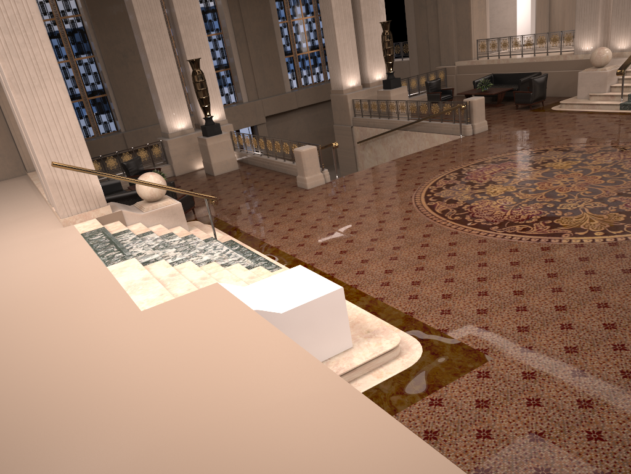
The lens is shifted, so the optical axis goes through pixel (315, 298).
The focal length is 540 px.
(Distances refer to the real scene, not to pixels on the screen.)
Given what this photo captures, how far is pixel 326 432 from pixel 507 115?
550 inches

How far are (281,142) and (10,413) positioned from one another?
10226 millimetres

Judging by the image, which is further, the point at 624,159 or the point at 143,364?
the point at 624,159

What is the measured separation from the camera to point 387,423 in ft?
10.0

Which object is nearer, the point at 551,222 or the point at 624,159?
the point at 551,222

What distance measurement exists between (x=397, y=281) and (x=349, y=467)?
14.0 ft

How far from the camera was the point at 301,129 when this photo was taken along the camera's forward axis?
24463 mm

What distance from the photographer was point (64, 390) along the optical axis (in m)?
3.96

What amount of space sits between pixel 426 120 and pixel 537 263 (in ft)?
34.8

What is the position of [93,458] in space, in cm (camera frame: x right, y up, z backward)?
(-131, -94, -322)

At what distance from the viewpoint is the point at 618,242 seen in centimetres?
679

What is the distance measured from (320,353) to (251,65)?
65.3 ft

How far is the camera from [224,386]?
12.0 ft

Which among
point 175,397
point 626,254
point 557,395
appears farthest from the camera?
point 626,254

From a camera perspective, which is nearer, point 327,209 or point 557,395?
point 557,395

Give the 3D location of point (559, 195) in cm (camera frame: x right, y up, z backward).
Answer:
(389, 165, -864)

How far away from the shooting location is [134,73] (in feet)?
65.5

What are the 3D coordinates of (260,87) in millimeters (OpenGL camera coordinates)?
(-2294, 8807, -22579)

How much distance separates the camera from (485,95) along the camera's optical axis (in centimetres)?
1705

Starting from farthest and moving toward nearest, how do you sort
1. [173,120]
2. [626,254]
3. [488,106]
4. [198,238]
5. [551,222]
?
[488,106] → [173,120] → [198,238] → [551,222] → [626,254]

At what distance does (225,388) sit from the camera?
3.64 metres

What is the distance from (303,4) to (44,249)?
65.6ft

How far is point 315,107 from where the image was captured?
80.4ft
